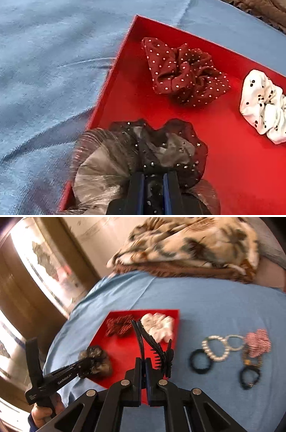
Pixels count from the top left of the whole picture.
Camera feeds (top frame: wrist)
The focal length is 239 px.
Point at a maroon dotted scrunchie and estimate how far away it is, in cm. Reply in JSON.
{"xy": [184, 74], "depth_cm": 19.9}
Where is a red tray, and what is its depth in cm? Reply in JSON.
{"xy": [273, 206], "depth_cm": 19.5}
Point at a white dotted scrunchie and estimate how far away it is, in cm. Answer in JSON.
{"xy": [275, 107], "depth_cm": 23.9}
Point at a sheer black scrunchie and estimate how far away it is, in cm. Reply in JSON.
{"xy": [141, 152], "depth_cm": 12.2}
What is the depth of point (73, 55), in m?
0.23
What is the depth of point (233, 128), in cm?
23.6
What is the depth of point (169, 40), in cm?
26.4
